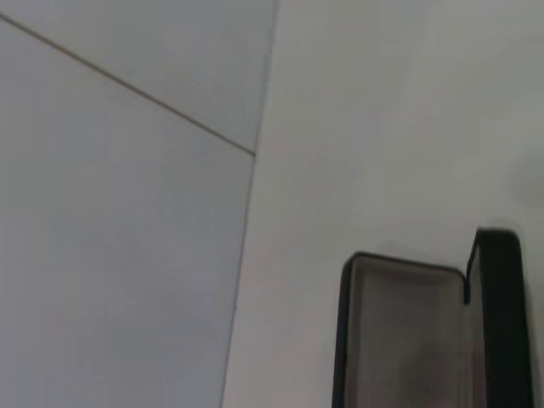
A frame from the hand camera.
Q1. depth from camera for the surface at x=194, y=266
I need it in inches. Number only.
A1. 15.1

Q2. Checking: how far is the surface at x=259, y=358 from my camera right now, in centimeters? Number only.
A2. 37.1

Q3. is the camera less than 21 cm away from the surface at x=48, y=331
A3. No.

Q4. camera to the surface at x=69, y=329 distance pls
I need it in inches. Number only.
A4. 12.4

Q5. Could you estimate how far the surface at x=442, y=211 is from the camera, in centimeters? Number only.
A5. 30.7

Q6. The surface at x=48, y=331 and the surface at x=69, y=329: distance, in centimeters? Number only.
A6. 1.2

